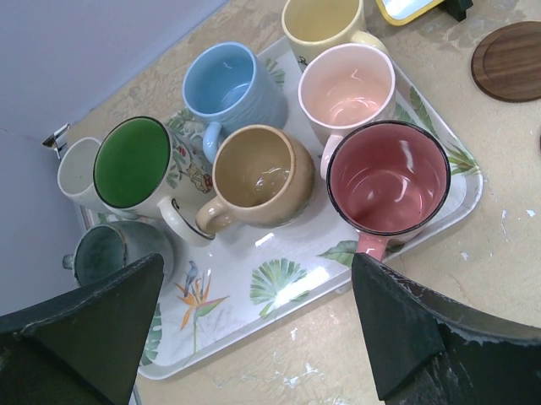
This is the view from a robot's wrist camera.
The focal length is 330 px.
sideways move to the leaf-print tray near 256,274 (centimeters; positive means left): 1.2
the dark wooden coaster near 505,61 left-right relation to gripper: right
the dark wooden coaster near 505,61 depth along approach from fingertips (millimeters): 256
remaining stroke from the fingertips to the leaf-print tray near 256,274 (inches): 4.6
